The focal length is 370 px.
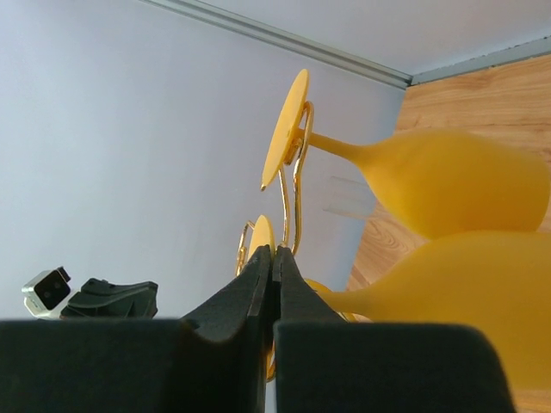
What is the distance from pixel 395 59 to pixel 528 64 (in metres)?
0.325

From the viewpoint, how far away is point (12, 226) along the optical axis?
833 mm

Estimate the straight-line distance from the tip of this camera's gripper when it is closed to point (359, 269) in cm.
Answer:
74.3

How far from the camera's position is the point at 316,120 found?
87.5 centimetres

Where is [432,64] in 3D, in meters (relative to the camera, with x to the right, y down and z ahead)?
(0.319, -0.288, 0.734)

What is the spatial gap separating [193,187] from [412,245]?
1.637 feet

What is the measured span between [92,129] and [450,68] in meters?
0.748

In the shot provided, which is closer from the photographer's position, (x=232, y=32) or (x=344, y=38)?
(x=344, y=38)

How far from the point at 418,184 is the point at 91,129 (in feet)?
2.555

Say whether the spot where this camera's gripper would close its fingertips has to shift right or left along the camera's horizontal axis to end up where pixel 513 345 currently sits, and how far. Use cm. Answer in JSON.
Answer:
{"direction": "right", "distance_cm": 10.2}

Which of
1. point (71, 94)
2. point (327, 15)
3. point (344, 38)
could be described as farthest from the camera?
point (71, 94)

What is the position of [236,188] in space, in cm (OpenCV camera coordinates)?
(-9.1, -4.2, 88.2)

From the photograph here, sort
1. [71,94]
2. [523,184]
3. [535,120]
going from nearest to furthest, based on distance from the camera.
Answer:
[523,184]
[535,120]
[71,94]

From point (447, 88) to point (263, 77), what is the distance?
1.282 feet

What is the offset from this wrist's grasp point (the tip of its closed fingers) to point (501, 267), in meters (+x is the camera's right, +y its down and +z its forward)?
(0.102, 0.009, 0.013)

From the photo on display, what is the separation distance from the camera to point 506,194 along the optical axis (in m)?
0.220

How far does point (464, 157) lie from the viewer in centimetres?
22.4

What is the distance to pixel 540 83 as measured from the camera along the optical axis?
46.3 cm

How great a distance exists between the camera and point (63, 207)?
2.753 ft

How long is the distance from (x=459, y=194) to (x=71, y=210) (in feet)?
2.764

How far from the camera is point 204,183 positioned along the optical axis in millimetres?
870

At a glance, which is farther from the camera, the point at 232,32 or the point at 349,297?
the point at 232,32

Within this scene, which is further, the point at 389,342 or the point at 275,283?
the point at 275,283

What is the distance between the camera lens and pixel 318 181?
90.5 centimetres

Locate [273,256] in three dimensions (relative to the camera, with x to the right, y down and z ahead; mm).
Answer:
(-1, 17, 129)

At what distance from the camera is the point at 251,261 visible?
123 millimetres

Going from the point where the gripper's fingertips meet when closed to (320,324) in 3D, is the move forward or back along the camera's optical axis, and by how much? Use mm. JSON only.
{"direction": "back", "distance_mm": 116}
